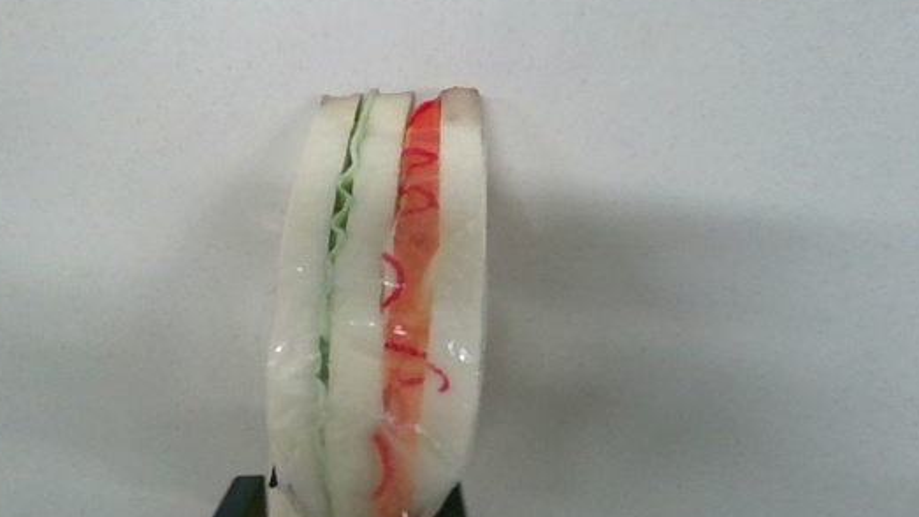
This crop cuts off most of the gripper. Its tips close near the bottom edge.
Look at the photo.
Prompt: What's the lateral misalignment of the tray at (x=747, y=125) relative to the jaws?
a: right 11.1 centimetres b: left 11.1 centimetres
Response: a

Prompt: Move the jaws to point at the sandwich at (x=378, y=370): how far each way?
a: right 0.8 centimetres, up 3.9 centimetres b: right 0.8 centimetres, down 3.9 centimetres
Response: a

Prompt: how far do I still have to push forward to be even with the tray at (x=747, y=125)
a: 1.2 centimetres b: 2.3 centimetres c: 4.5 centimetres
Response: c

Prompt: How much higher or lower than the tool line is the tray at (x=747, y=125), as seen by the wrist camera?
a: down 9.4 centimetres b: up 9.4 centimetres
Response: b

